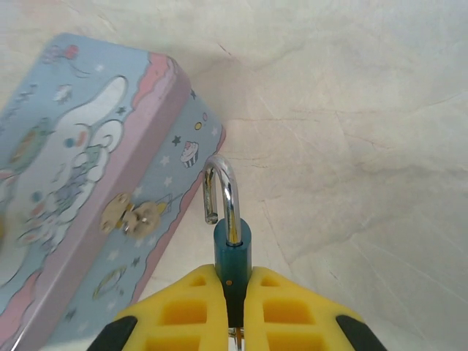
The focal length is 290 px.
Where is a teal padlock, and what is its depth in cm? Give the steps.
Location: (232, 235)
Edges: (214, 244), (251, 236)
Apparent size = √((251 − 214)² + (244 − 236)²) = 38 px
True size ≈ 1.1 cm
Depth = focal length × true size / apparent size = 290 × 1.1 / 38 = 8.4 cm
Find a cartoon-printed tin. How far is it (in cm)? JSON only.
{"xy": [110, 137], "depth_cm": 15.0}
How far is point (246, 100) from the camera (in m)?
0.220
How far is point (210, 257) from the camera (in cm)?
18.8
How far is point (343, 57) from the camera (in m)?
0.202
